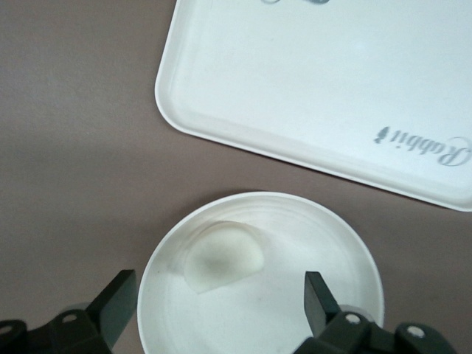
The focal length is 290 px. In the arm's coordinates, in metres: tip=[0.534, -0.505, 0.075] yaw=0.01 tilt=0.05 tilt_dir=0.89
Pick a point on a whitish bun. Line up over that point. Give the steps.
Whitish bun: at (221, 258)
Where the gripper would land: (222, 254)
Offset right in the image ≈ -0.001 m
Offset up in the image ≈ -0.003 m
Image right, in the arm's axes = (cos(yaw), sin(yaw)) = (cos(0.01), sin(0.01)) = (1.000, 0.010)
Image up, in the arm's axes = (-sin(yaw), cos(yaw)) = (-0.010, 1.000)
Move = offset right × image right + offset up × image up = -0.001 × (1.000, 0.010) + (-0.003) × (-0.010, 1.000) = (-0.001, -0.003) m
New position = tip + move = (0.534, -0.505) + (-0.001, -0.003) = (0.533, -0.508) m
Distance to move = √((-0.001)² + (-0.003)²) = 0.003 m
Lined up before moving (within 0.02 m)? 0.003 < 0.02, so yes
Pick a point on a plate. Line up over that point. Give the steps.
Plate: at (295, 310)
Where the gripper would land: (222, 254)
Offset right in the image ≈ 0.061 m
Offset up in the image ≈ -0.056 m
Image right, in the arm's axes = (cos(yaw), sin(yaw)) = (cos(0.01), sin(0.01)) = (1.000, 0.010)
Image up, in the arm's axes = (-sin(yaw), cos(yaw)) = (-0.010, 1.000)
Move = offset right × image right + offset up × image up = 0.061 × (1.000, 0.010) + (-0.056) × (-0.010, 1.000) = (0.062, -0.055) m
New position = tip + move = (0.534, -0.505) + (0.062, -0.055) = (0.596, -0.560) m
Distance to move = √(0.062² + (-0.055)²) = 0.083 m
Lined up before moving (within 0.02 m)? 0.083 ≥ 0.02, so no
